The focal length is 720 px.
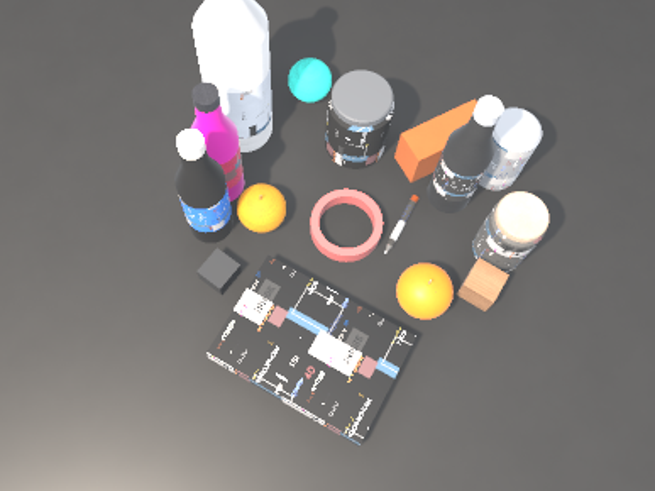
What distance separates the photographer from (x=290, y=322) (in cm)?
90.7

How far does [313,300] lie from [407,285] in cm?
11.9

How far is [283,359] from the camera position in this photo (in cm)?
89.0

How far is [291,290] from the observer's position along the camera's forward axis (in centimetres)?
92.2

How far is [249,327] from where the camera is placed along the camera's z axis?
0.902 m

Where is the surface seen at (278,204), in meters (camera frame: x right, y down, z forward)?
(-0.064, -0.054, 0.939)

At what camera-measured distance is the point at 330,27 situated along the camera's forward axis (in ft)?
3.634

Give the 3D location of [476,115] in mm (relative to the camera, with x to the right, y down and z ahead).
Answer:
(167, -146, 806)

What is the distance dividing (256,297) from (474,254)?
0.987ft

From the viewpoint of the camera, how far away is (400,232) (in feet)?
3.227

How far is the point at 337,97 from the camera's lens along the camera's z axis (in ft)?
2.990

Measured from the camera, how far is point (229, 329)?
90.0 cm

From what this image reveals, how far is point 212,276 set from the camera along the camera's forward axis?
3.037 ft

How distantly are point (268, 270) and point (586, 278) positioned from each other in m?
0.430

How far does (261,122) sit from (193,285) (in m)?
0.237

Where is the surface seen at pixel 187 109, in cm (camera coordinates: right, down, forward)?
(-20.6, -20.0, 104.4)
